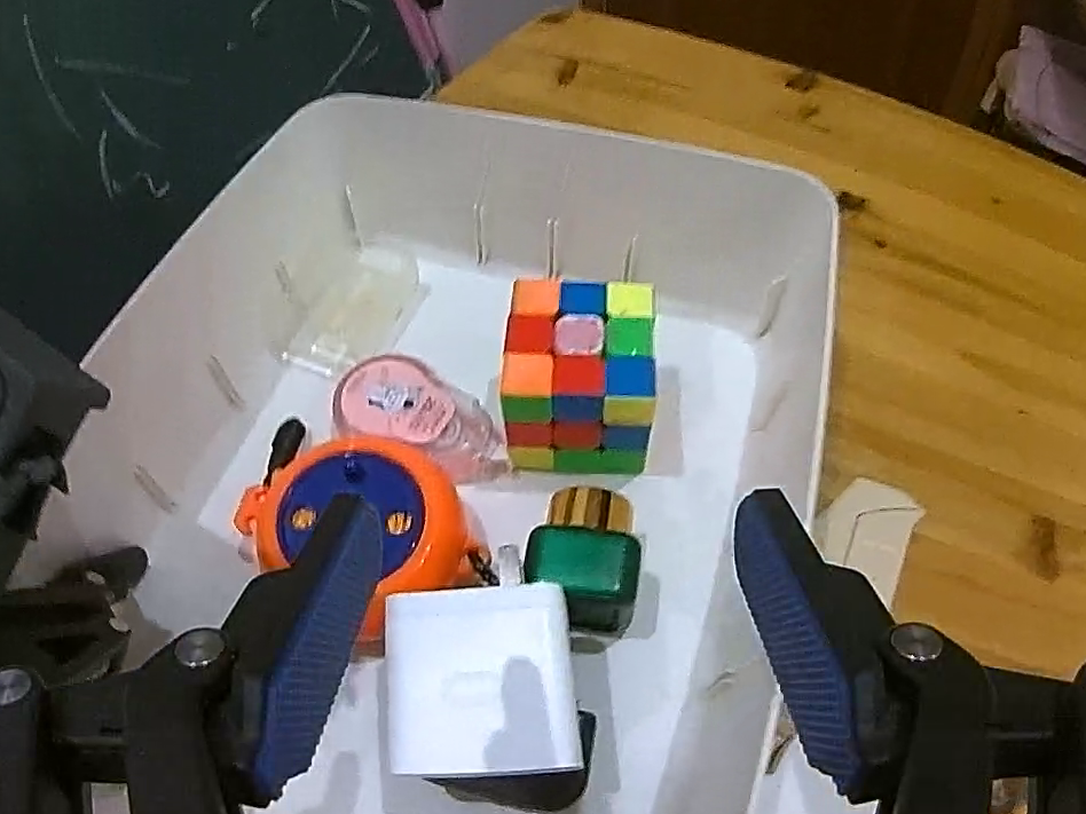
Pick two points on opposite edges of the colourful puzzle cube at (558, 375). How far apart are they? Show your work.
True size: about 5.4 cm
Endpoints: (501, 374), (655, 378)
Size in the image = sqrt((655 - 501)^2 + (378 - 374)^2) = 154 px
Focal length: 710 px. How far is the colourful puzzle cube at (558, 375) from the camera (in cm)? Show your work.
Depth = focal length * true size / size in the image = 710 * 5.4 / 154 = 24.9 cm
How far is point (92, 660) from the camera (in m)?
0.156
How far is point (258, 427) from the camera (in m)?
0.294
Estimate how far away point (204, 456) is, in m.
0.278
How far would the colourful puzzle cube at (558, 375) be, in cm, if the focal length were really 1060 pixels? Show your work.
Depth = focal length * true size / size in the image = 1060 * 5.4 / 154 = 37.2 cm
